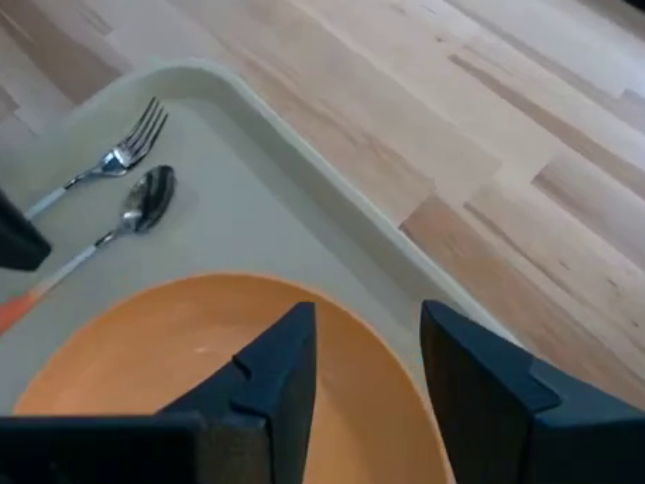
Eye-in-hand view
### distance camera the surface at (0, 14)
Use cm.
40.9 cm.

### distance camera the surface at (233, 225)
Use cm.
32.3 cm.

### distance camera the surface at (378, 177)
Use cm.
33.0 cm.

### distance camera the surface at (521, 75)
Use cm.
35.0 cm.

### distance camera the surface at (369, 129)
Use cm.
34.4 cm.

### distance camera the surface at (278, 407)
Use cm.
6.1 cm.

